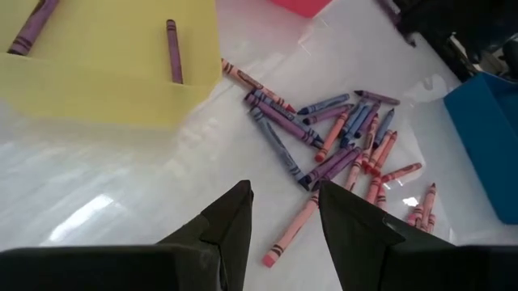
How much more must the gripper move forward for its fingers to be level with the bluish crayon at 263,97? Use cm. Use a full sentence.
Ignoring sideways offset, the bluish crayon at 263,97 is ahead of the fingertips along the tool axis by 16.1 centimetres.
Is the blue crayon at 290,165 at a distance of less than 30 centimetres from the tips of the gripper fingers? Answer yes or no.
yes
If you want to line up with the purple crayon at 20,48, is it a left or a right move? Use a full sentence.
To grasp the purple crayon at 20,48, the jaws have to slide left.
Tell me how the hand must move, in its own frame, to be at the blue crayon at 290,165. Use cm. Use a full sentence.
The fingertips will meet the blue crayon at 290,165 after a gripper-frame move of 1.6 centimetres to the right, 4.3 centimetres down and 12.8 centimetres forward.
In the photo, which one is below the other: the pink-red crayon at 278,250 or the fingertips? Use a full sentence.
In the photo, the pink-red crayon at 278,250 is below the fingertips.
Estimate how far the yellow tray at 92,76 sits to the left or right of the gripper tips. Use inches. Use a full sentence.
To line the gripper up with the yellow tray at 92,76, it needs to move 3.6 inches to the left.
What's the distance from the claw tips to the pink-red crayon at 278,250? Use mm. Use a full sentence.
The gap between the jaw tips and the pink-red crayon at 278,250 is about 111 millimetres.
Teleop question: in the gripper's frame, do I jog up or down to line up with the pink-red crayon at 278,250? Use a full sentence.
In the gripper's own frame, the vertical direction toward the pink-red crayon at 278,250 is down.
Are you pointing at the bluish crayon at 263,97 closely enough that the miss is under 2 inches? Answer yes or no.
yes
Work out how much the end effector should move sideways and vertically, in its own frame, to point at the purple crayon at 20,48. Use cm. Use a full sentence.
The alignment correction needed for the purple crayon at 20,48 in the gripper frame is 16.7 centimetres to the left and 5.9 centimetres up.
